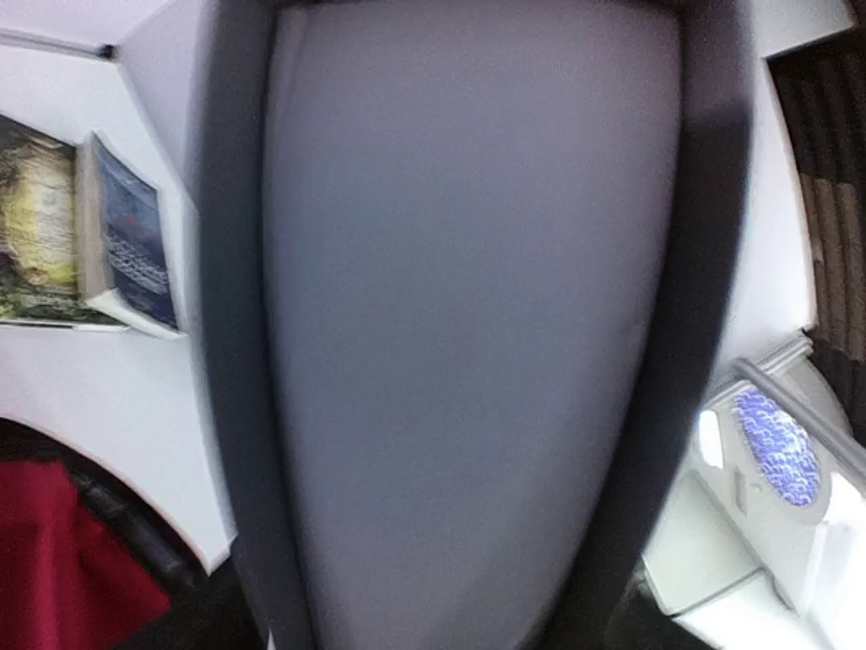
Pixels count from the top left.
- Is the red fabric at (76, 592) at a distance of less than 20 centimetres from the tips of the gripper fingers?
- No.
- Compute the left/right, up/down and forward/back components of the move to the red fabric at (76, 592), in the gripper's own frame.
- 20.4 centimetres left; 14.0 centimetres down; 3.4 centimetres forward.
